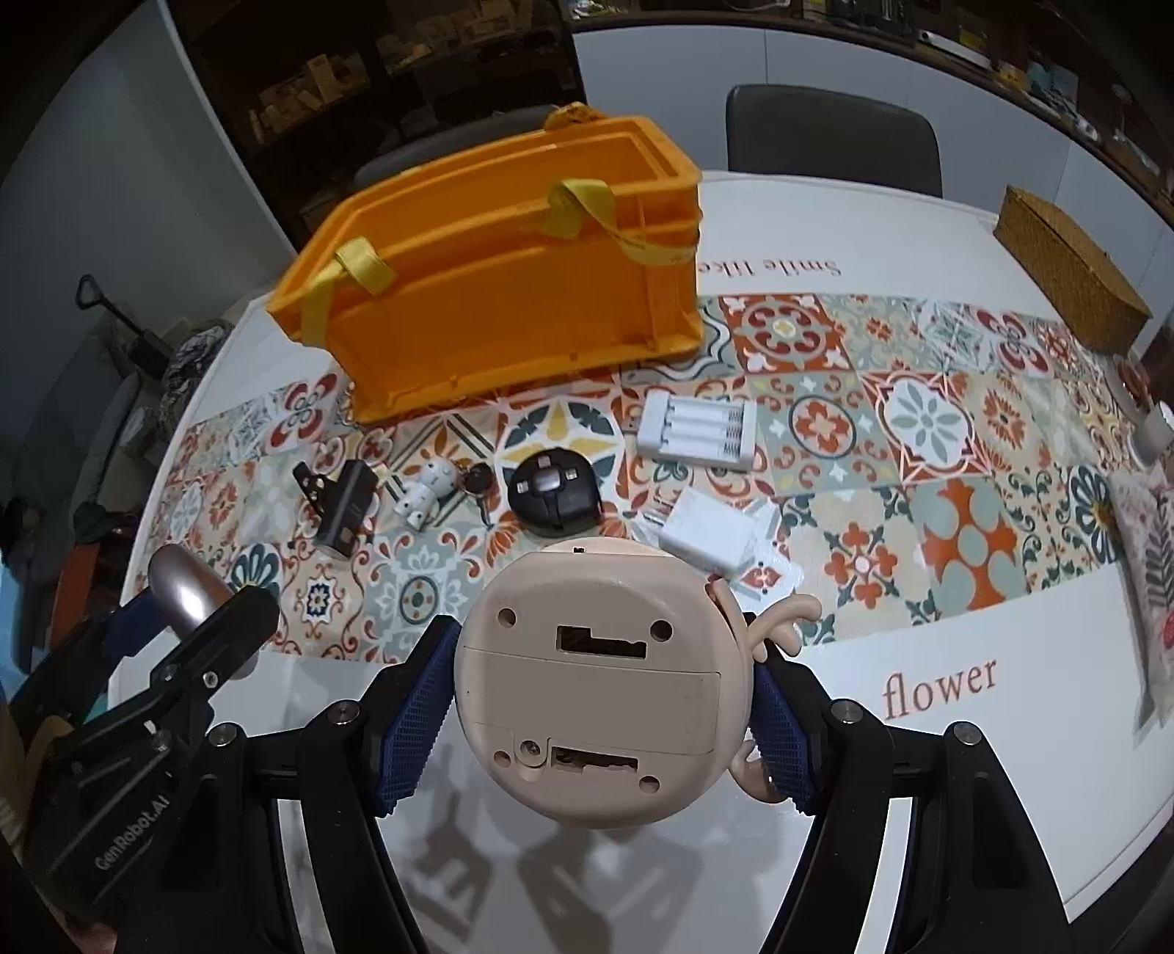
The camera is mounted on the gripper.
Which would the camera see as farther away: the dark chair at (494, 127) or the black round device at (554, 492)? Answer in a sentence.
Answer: Seen from the camera, of the dark chair at (494, 127) and the black round device at (554, 492) the further one is the dark chair.
